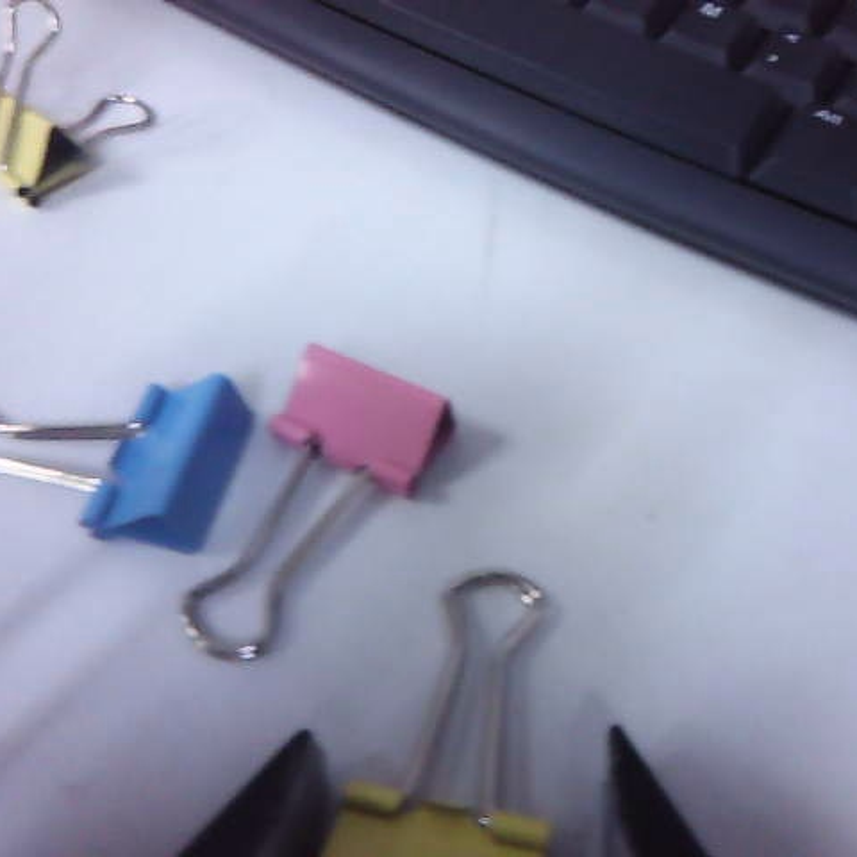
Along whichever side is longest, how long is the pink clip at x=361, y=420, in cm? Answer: about 2.5 centimeters
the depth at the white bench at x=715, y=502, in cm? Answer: about 13.2 centimeters
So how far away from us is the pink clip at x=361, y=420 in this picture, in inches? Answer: about 5.0 inches
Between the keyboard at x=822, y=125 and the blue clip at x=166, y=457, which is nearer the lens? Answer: the blue clip
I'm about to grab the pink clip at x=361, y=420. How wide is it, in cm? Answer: about 1.6 centimeters
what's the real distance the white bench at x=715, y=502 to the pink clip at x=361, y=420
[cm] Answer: about 5.8 centimeters
